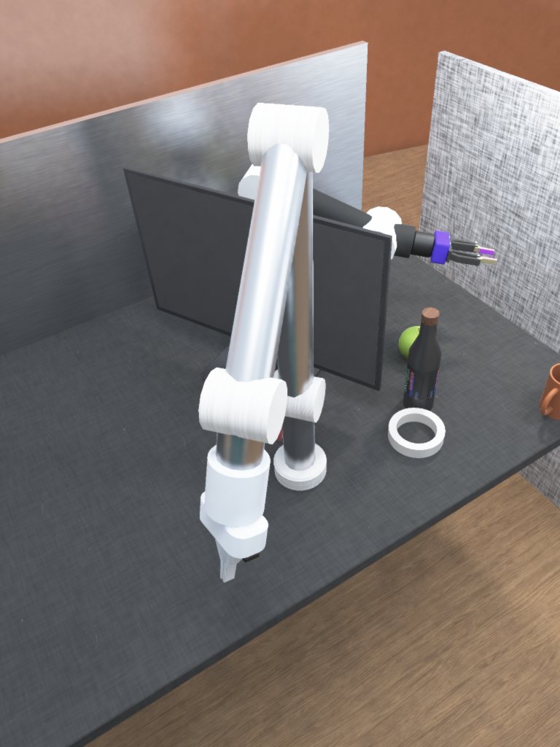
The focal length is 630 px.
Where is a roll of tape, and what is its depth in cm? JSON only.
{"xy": [412, 447], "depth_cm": 116.2}
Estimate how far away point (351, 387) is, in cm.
131.4
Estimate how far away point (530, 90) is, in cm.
145.3
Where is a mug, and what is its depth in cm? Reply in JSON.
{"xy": [551, 395], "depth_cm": 116.7}
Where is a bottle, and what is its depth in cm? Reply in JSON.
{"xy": [423, 364], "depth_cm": 116.0}
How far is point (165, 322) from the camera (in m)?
1.505
